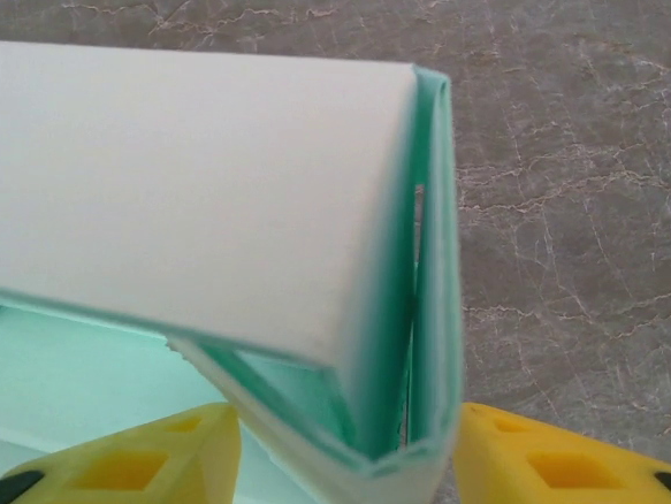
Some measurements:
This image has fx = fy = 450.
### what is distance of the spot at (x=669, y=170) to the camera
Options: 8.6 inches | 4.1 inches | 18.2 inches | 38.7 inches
8.6 inches

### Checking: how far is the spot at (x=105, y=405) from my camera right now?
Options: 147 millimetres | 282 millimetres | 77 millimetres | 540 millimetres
147 millimetres

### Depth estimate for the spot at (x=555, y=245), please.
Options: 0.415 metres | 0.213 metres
0.213 metres

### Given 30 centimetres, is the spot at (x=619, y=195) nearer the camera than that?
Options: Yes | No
Yes

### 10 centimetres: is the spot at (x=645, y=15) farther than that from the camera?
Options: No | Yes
Yes

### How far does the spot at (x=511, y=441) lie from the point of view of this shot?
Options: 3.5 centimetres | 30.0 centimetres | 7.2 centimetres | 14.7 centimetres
7.2 centimetres

